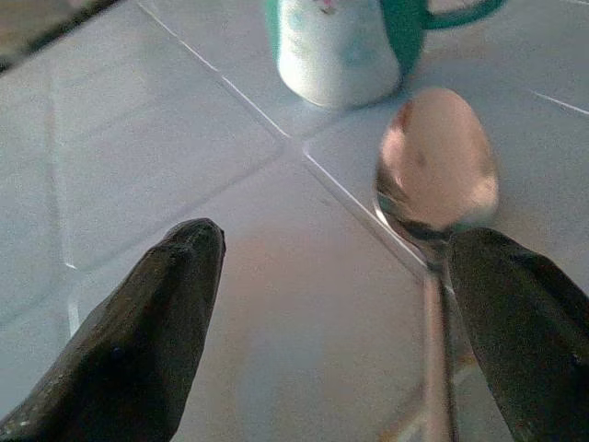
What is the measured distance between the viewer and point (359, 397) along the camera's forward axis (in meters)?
0.098

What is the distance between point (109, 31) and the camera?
371mm

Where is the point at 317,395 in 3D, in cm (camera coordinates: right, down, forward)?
(0.6, 4.7, 9.9)

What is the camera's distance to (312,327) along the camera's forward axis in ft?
0.369

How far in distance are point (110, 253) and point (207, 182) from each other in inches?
1.94

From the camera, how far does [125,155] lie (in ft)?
0.638

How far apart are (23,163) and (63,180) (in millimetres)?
40

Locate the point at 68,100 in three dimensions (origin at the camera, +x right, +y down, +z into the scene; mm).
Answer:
(-157, -81, 259)

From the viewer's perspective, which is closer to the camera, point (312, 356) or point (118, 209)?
point (312, 356)

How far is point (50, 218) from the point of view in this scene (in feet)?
0.551

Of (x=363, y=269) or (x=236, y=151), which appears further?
(x=236, y=151)

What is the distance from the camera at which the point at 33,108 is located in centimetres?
26.1

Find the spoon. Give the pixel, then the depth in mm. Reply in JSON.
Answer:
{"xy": [436, 165], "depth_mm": 130}

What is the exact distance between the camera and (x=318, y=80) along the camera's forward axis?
0.179m

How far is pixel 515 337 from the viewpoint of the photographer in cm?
7.2

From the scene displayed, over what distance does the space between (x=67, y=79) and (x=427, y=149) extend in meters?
0.286

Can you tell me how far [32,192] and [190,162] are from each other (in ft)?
0.265

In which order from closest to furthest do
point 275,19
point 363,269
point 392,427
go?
1. point 392,427
2. point 363,269
3. point 275,19
